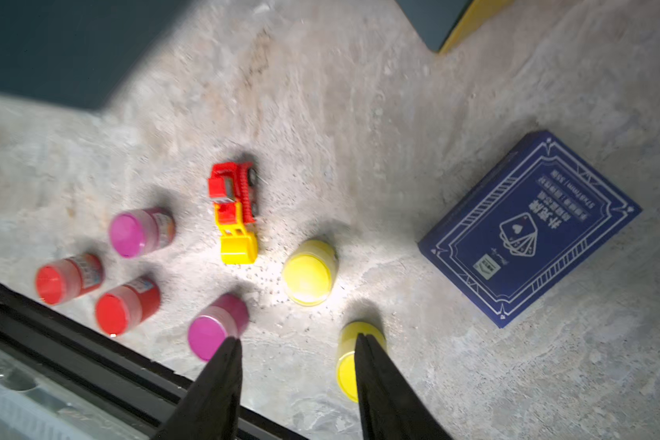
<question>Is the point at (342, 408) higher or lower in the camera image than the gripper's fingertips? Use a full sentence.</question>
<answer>In the camera image, the point at (342, 408) appears lower than the gripper's fingertips.</answer>
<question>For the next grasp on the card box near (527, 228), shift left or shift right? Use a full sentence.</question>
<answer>The card box near (527, 228) is positioned to the gripper's right.</answer>
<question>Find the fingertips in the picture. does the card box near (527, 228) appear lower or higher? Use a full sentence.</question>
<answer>The card box near (527, 228) is higher in the picture.</answer>
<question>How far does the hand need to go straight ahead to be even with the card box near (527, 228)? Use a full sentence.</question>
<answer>Along the gripper's pointing direction, the card box near (527, 228) lies ahead of the fingertips by 0.064 m.</answer>
